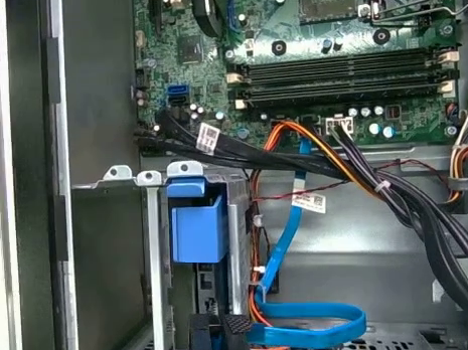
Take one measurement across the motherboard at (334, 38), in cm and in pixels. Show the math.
Physical size ≈ 24.6 cm
Edges: (135, 38), (456, 38)
Size in the image = 456 − 135 = 321 px
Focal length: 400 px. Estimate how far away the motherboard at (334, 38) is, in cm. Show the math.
Depth = focal length × physical size ÷ size in the image = 400 × 24.6 ÷ 321 = 30.7 cm
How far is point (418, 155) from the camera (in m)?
0.299
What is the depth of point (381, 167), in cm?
28.6
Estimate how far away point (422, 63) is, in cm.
28.5
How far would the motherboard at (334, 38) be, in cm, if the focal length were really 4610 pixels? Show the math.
Depth = focal length × physical size ÷ size in the image = 4610 × 24.6 ÷ 321 = 353.3 cm
